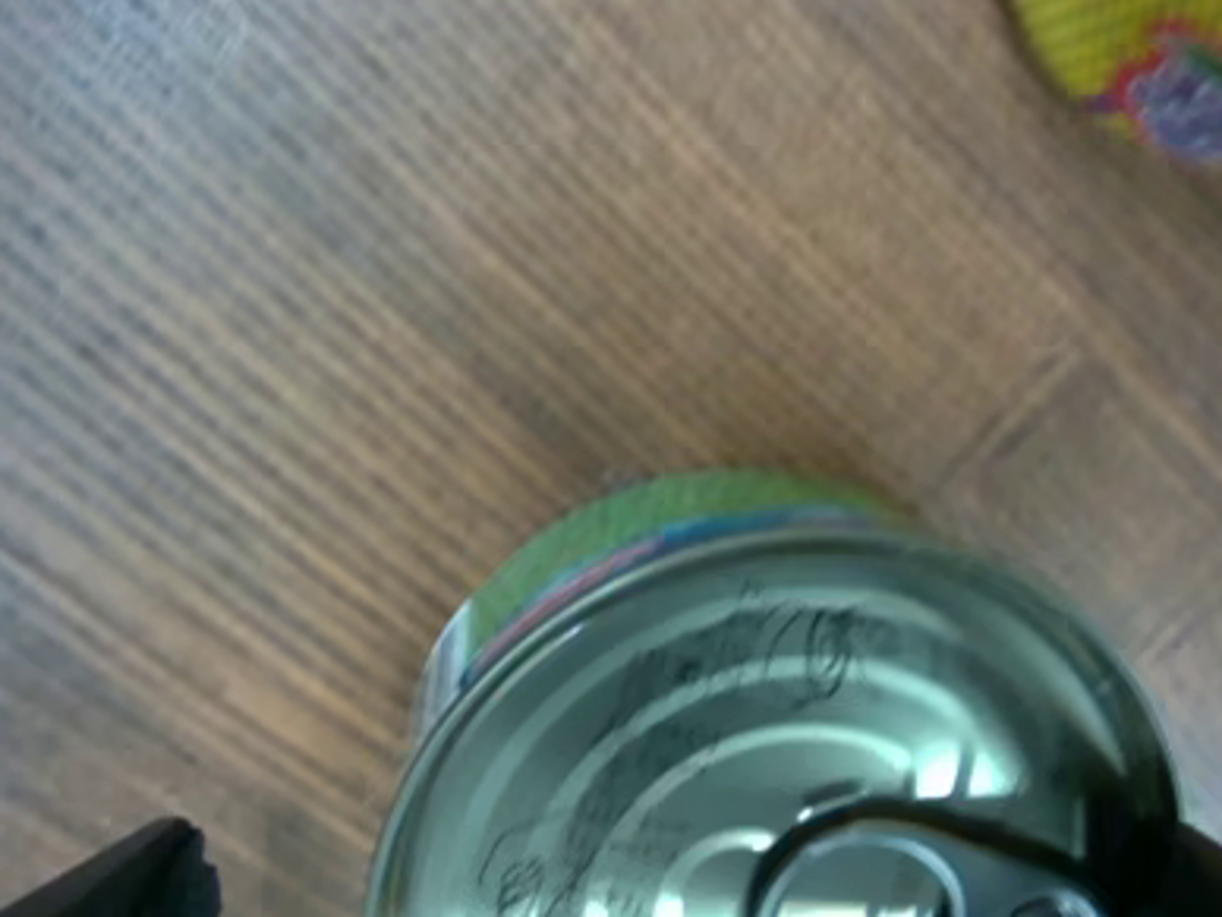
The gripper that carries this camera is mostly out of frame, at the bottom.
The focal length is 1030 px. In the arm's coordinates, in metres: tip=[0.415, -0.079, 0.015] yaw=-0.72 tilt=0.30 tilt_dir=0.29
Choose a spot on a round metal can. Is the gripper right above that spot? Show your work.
Round metal can: pixel (738, 663)
Where the gripper would land: (656, 874)
Gap right in the picture ≈ 0.005 m
Gap up in the picture ≈ 0.023 m
Picture right, in the arm's axes = (cos(yaw), sin(yaw)) = (cos(-0.72), sin(-0.72)) = (0.752, -0.659)
Picture up, in the arm's axes = (-sin(yaw), cos(yaw)) = (0.659, 0.752)
Move = gap right · picture right + gap up · picture up = 0.005 · (0.752, -0.659) + 0.023 · (0.659, 0.752) = (0.019, 0.014) m
Goal = tip + move = (0.415, -0.079) + (0.019, 0.014) = (0.434, -0.065) m
Distance to move = √(0.019² + 0.014²) = 0.024 m
Lined up (within 0.02 m)? 0.024 ≥ 0.02, so no
